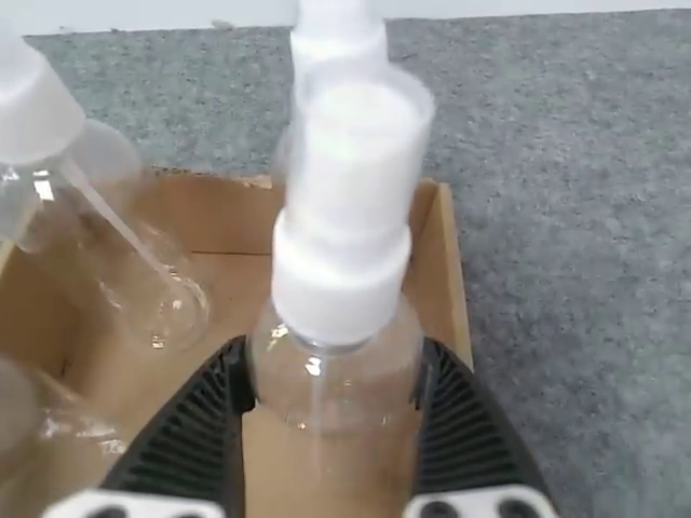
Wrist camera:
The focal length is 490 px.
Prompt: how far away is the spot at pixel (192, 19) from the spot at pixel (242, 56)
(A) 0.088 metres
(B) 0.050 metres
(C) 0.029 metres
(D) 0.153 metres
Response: (B) 0.050 metres

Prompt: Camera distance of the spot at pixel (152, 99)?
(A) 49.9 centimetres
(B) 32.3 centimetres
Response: (B) 32.3 centimetres

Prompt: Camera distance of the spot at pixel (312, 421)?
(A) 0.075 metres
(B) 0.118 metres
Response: (B) 0.118 metres

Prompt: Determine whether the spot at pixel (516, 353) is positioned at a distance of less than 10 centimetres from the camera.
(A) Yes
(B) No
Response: (B) No

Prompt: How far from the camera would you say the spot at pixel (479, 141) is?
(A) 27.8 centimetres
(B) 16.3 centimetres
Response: (A) 27.8 centimetres

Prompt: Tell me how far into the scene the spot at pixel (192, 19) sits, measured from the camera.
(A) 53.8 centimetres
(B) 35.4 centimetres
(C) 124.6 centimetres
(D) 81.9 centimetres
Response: (B) 35.4 centimetres

